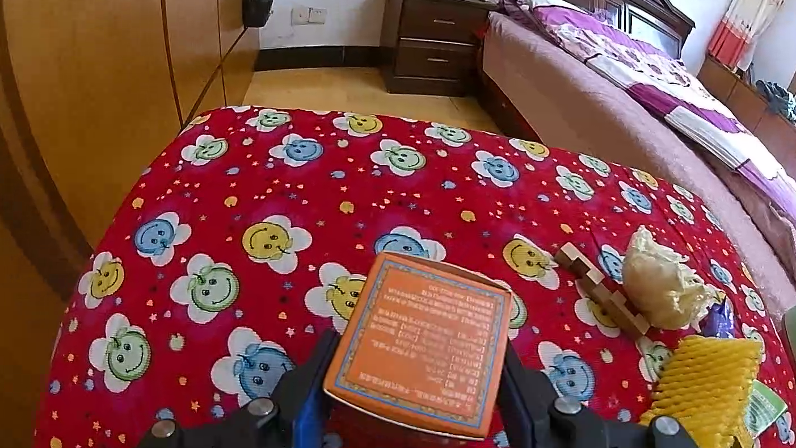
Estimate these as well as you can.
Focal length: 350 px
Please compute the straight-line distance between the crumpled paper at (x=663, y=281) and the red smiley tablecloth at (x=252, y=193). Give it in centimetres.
25 centimetres

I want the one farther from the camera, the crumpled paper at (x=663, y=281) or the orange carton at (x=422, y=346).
The crumpled paper

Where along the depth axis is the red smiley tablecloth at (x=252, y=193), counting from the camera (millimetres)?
198 millimetres

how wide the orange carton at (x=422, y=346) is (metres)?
0.04 metres

